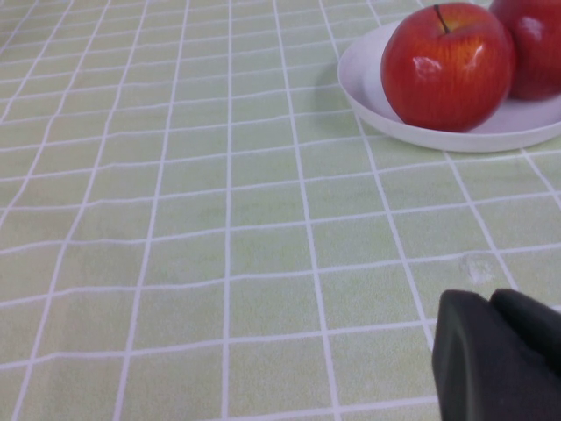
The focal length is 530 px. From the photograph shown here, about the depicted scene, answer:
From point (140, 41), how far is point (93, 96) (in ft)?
0.347

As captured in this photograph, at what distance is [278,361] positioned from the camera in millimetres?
251

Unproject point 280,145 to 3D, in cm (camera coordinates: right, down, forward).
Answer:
(0.3, -5.2, 37.9)

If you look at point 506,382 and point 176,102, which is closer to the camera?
point 506,382

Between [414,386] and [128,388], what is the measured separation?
131 mm

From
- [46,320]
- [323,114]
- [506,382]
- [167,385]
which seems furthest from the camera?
[323,114]

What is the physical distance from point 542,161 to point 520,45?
3.04 inches

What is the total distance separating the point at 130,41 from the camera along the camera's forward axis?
1.780ft

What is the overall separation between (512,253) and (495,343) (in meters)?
0.214

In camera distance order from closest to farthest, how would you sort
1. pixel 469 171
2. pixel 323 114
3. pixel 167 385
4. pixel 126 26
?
pixel 167 385
pixel 469 171
pixel 323 114
pixel 126 26

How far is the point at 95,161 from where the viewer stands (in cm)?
39.2

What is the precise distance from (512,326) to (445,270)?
0.191m

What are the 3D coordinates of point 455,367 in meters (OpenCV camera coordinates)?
(0.027, 0.023, 0.081)

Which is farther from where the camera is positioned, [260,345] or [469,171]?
[469,171]

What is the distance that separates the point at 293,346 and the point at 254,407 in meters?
0.035

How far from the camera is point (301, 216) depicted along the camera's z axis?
1.057 feet

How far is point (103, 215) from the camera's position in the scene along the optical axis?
0.346 metres

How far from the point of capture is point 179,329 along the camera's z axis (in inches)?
10.69

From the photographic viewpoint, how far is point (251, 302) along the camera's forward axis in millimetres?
279

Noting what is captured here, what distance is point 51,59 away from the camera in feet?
1.752

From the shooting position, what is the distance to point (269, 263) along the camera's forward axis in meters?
0.297

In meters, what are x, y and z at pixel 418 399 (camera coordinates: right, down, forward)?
(0.061, 0.078, 0.229)

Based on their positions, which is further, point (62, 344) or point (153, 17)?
point (153, 17)
